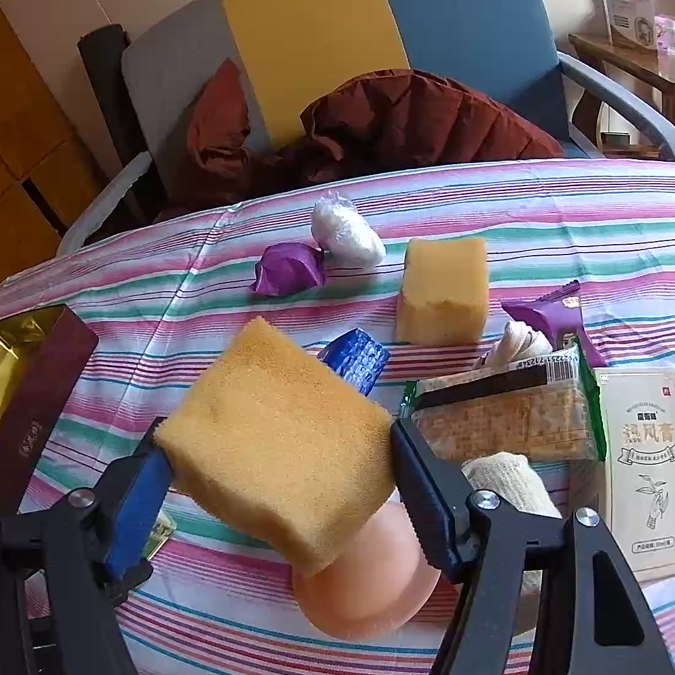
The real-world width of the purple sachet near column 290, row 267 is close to 5 cm.
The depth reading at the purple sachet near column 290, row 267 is 27 cm.
